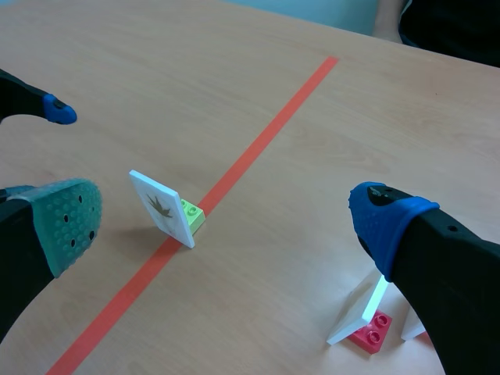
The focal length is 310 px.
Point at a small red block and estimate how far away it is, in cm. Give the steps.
Pixel: (369, 337)
Edges: (361, 347), (383, 313)
Apparent span = sqrt((383 - 361)**2 + (347 - 313)**2) = 40 px
Actual span ~ 3.6 cm
Distance from the camera = focal length * actual span / apparent span = 310 * 3.6 / 40 = 27.9 cm
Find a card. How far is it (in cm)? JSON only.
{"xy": [160, 199], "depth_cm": 28.4}
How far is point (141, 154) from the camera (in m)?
0.422
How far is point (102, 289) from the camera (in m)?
0.316
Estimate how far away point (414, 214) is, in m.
0.085
